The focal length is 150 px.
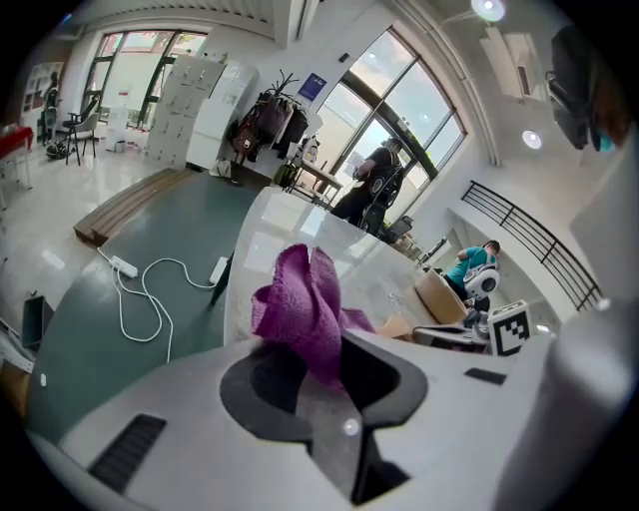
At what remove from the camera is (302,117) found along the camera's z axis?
1.922m

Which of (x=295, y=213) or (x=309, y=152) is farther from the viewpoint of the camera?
(x=309, y=152)

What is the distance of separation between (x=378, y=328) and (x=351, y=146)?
3.617m

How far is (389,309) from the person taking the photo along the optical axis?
28.4cm

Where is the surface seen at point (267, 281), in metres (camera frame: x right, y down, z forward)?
(-0.060, 0.031, 0.170)

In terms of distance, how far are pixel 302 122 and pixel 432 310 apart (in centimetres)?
287.7

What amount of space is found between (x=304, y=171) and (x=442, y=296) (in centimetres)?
260.4

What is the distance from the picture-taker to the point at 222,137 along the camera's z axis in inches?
64.24

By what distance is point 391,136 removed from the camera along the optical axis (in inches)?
107.65

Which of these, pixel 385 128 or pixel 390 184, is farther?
pixel 385 128

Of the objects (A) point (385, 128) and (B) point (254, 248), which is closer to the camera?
(B) point (254, 248)

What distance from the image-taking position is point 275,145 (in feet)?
6.871

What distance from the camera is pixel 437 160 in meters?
3.250

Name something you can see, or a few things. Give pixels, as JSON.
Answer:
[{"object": "purple cloth", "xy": [299, 305]}]

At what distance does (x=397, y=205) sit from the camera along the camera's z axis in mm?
3997

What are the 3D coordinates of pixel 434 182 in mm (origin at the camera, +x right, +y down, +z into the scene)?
(3363, -2119, 3484)

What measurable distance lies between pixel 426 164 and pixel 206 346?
5336 millimetres

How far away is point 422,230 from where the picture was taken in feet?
14.264
